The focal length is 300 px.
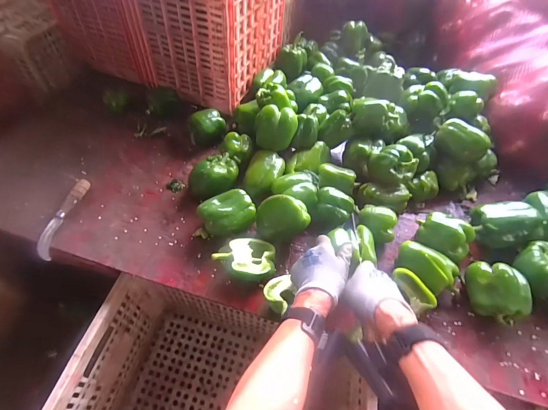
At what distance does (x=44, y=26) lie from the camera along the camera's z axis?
3.341 feet

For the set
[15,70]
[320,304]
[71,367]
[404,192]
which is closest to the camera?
[320,304]

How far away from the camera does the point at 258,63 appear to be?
956mm

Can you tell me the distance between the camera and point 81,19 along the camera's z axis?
3.138ft

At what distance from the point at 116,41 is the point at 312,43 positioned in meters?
0.700

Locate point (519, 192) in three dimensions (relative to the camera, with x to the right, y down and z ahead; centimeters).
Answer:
(62.8, -3.4, 81.7)

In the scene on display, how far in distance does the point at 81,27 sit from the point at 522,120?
137.1 cm

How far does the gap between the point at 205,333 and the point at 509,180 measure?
36.96 inches

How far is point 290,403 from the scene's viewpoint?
0.333 metres

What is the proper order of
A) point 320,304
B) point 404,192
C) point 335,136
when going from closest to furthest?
point 320,304 → point 404,192 → point 335,136

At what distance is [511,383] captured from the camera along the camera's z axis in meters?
0.535

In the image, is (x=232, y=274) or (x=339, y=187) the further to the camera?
(x=339, y=187)

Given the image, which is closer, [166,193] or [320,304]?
[320,304]

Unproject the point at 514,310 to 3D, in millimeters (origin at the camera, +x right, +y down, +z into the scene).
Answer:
(403, 176, 545)

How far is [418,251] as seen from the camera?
1.924 ft

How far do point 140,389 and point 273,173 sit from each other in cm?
69.5

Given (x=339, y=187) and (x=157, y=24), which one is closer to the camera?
(x=339, y=187)

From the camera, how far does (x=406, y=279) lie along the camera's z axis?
1.882ft

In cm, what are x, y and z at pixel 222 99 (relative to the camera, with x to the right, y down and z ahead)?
(-15.7, -32.0, 88.1)

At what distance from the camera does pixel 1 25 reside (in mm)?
1032

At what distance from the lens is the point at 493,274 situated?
563 mm

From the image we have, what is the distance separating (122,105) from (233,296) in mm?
719

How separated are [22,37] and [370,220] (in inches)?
49.12
